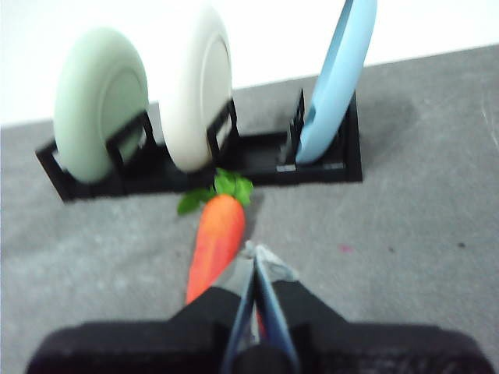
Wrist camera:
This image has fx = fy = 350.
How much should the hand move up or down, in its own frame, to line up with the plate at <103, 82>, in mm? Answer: The up/down move of the end effector in its own frame that lines it up with the plate at <103, 82> is 37 mm up.
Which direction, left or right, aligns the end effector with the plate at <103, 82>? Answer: The answer is left.
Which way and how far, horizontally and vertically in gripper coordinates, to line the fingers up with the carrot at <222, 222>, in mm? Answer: You'd move 29 mm to the left and 73 mm down.
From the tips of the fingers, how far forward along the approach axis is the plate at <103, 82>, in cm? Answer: It's 30.1 cm.
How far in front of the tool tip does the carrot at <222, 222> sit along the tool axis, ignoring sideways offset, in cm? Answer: 16.7 cm along the approach axis.
